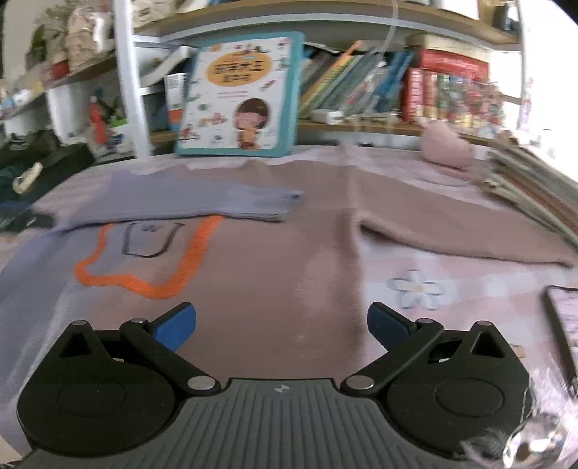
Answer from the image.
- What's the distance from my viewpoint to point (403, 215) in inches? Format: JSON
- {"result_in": 10.5}
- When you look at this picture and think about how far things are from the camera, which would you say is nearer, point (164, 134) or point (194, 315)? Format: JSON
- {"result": "point (194, 315)"}
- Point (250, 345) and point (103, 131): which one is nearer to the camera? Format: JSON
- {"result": "point (250, 345)"}
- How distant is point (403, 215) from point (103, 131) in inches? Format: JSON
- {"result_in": 29.5}
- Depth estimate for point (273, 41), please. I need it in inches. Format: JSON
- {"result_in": 17.5}
